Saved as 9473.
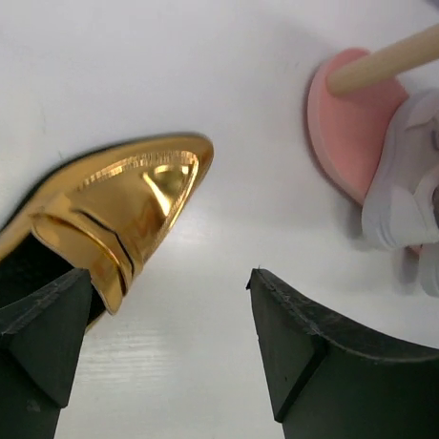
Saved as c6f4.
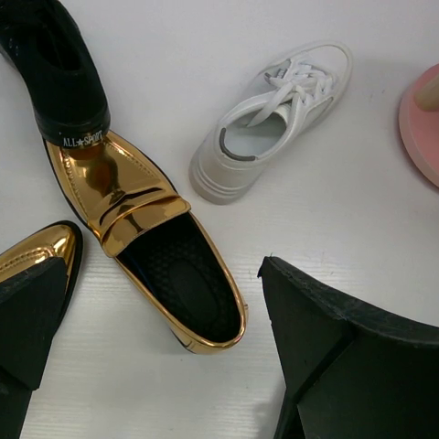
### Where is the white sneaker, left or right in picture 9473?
right

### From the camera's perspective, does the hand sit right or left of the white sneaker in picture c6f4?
left

